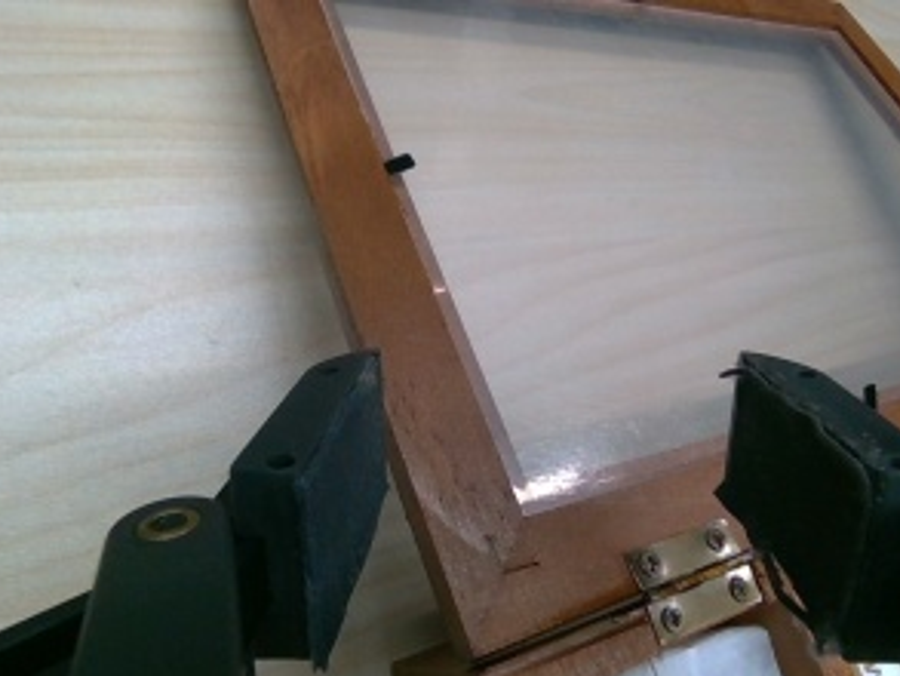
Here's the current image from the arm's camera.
* **the brass hinge near (692, 569) distance from viewpoint:** 12 cm
